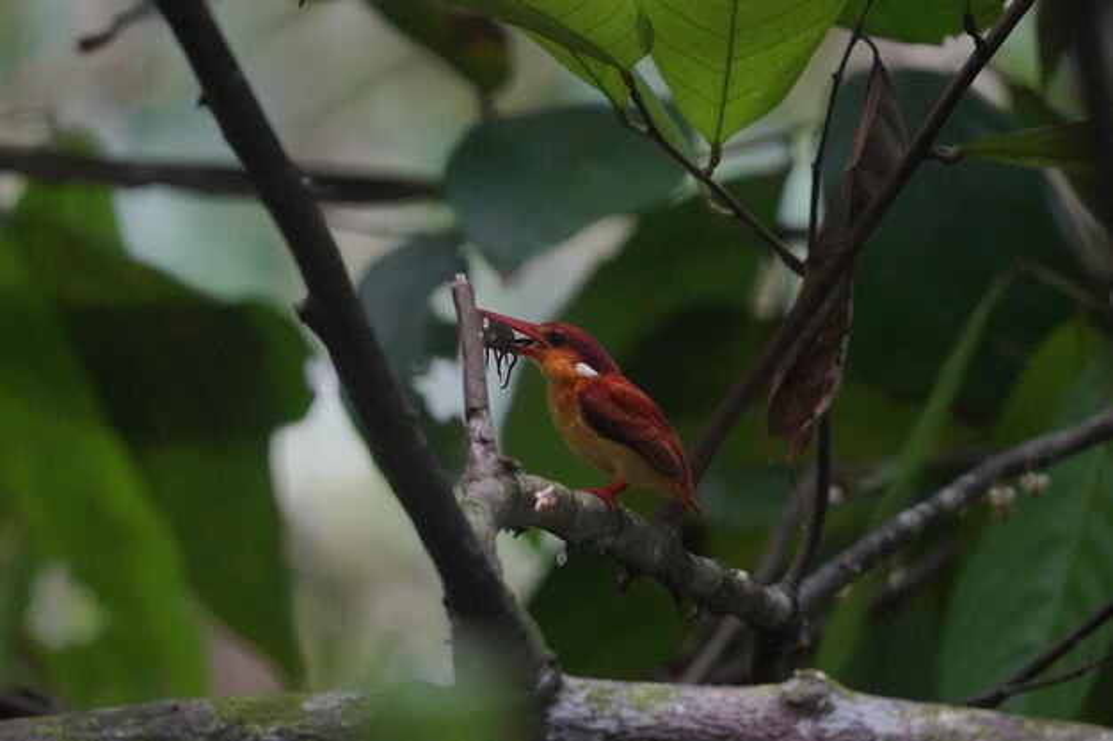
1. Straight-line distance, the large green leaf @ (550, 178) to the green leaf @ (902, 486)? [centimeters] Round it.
33 cm
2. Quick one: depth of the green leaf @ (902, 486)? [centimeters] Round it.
128 cm
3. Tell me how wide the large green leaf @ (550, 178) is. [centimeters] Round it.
8 cm
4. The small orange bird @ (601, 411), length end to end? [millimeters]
120 mm
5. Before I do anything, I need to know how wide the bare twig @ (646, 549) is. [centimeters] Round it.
2 cm
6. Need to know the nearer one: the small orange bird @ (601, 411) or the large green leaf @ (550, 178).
The small orange bird
